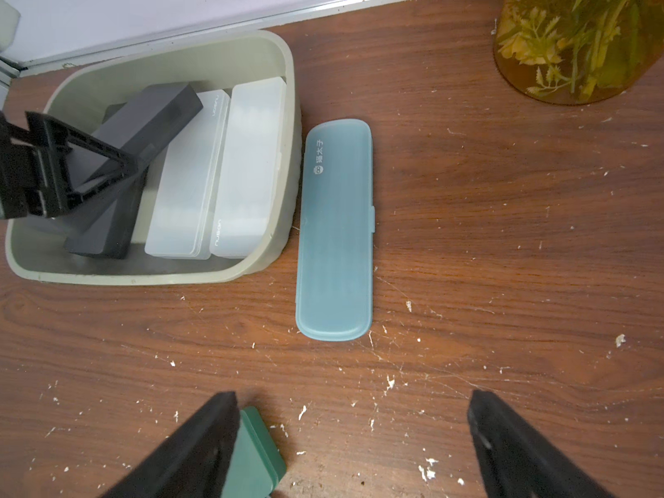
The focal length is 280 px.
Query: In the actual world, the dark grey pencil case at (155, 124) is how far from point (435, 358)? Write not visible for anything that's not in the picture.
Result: 38.4 cm or so.
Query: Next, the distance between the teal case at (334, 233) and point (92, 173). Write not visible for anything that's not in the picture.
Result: Around 22.1 cm, point to point.
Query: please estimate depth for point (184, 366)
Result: 31.1 cm or so.
